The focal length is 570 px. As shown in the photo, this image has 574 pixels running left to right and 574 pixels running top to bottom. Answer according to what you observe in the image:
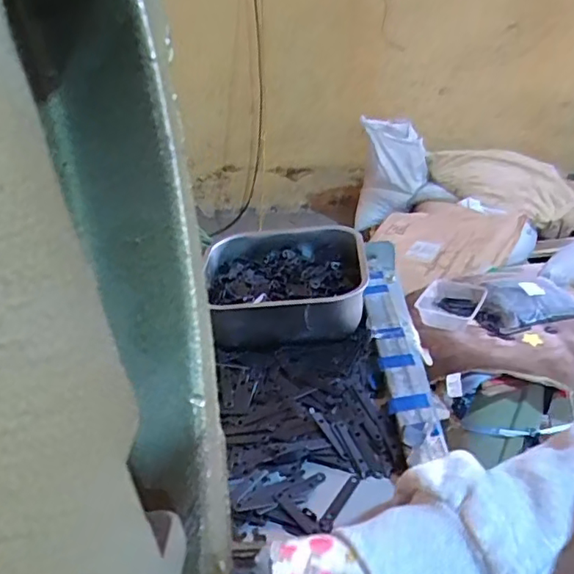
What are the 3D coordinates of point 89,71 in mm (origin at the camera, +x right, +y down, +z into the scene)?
(-48, -53, 141)

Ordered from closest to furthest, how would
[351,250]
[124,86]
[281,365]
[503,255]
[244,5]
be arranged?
[124,86] → [281,365] → [351,250] → [503,255] → [244,5]

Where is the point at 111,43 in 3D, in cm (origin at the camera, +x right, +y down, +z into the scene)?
(-4.2, -5.9, 13.8)

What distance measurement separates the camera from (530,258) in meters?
2.131

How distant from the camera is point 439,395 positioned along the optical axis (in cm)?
105.1

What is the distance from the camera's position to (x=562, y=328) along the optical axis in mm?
1033

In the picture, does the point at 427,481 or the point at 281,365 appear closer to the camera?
the point at 427,481

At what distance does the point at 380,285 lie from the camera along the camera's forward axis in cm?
64.1

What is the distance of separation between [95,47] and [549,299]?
3.576 ft

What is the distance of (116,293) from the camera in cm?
15.4

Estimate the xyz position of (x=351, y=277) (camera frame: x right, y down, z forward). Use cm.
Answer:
(7.3, -1.0, 64.3)

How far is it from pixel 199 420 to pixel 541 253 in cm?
226.6

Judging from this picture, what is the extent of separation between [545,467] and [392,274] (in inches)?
15.23

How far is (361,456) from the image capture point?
445 millimetres

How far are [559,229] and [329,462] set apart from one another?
2.010m

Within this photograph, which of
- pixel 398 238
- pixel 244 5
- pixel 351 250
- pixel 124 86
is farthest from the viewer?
pixel 244 5

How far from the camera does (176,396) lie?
151 millimetres

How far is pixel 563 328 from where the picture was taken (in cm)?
103.1

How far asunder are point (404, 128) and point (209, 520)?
2336mm

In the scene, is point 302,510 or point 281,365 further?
point 281,365

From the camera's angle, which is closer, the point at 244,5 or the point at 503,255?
the point at 503,255

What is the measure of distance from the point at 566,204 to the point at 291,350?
1960 millimetres

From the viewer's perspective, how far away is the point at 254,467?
44.2 cm
